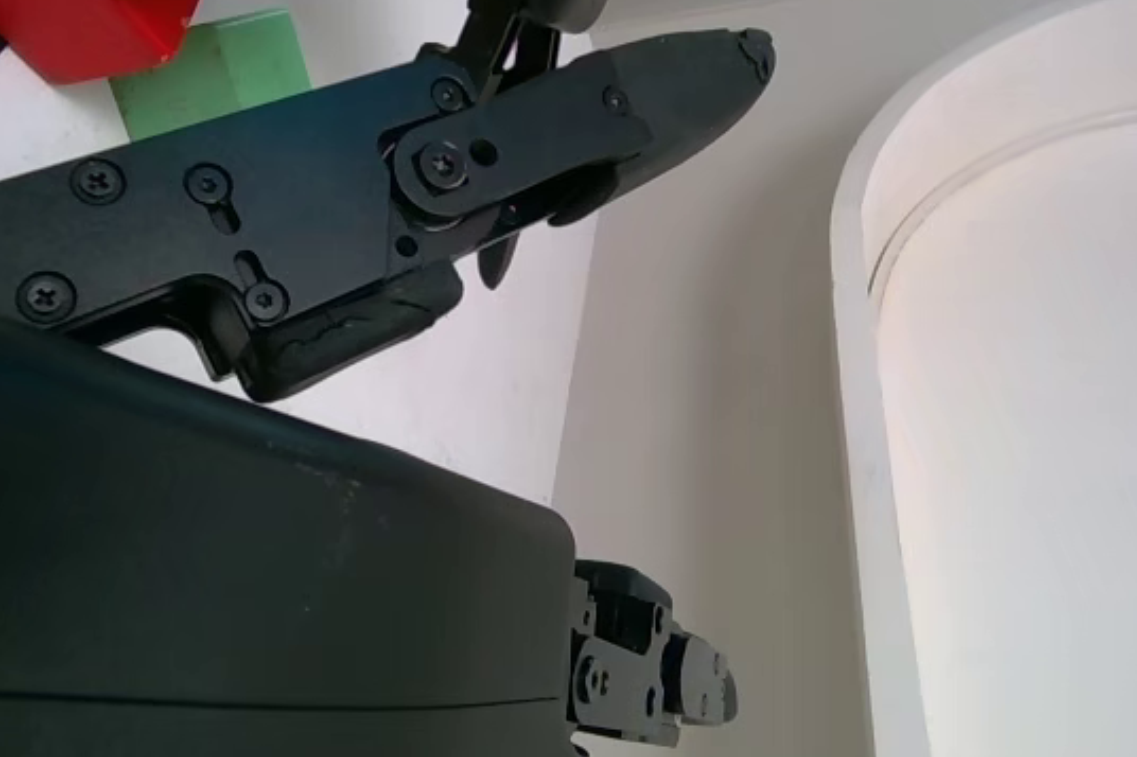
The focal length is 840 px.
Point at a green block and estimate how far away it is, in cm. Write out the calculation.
Position in the image: (240, 62)
Opposite edges: (116, 97), (299, 45)
Size in pixels = √((299 − 116)² + (97 − 45)²) = 190 px
Real size ≈ 6.7 cm
Distance from the camera = focal length × real size / size in pixels = 840 × 6.7 / 190 = 29.6 cm
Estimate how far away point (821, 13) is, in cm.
101.9
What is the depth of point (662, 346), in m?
0.80
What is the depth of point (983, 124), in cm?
79.7
